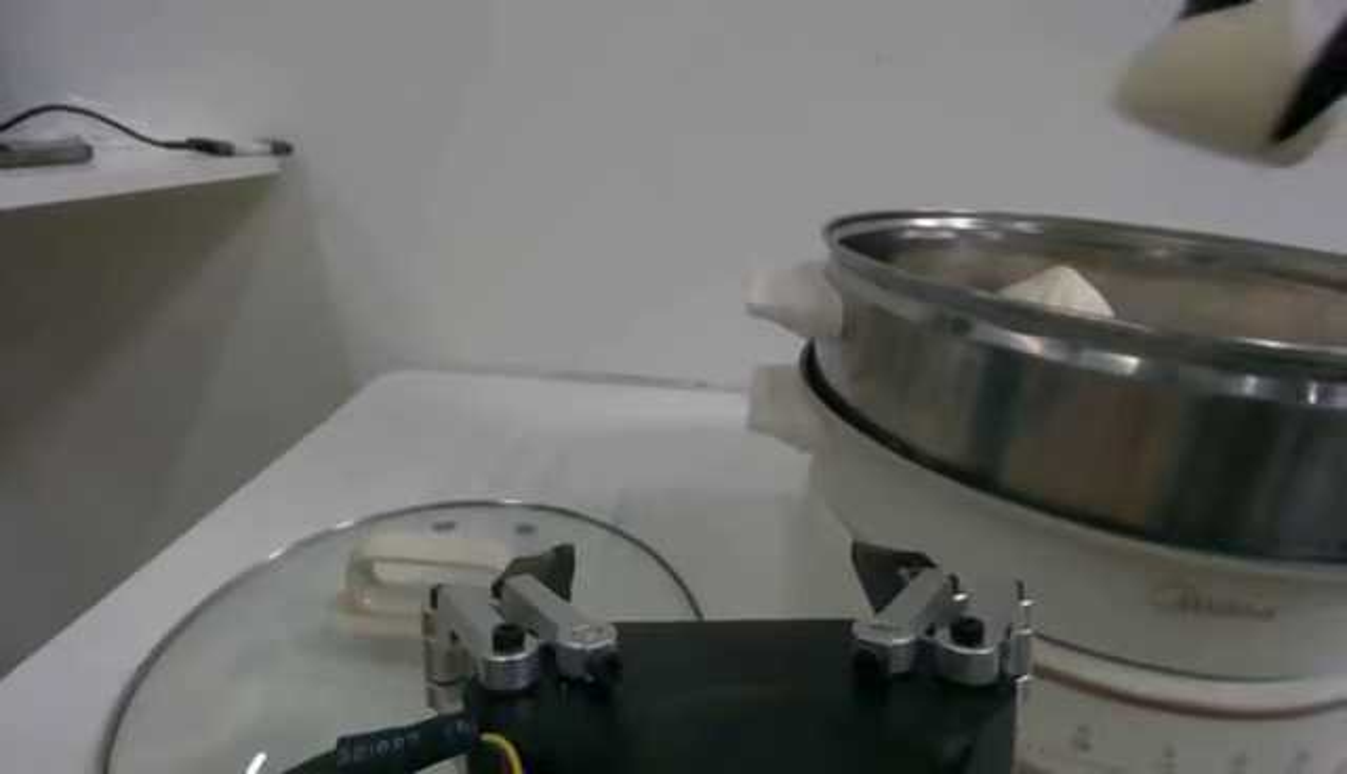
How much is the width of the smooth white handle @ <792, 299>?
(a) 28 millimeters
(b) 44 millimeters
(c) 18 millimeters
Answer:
(b) 44 millimeters
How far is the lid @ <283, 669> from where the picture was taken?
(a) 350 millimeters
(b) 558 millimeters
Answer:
(a) 350 millimeters
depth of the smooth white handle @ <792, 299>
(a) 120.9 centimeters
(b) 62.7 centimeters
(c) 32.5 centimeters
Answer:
(c) 32.5 centimeters
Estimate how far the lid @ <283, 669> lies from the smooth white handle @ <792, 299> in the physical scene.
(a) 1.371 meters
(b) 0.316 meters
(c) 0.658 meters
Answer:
(b) 0.316 meters
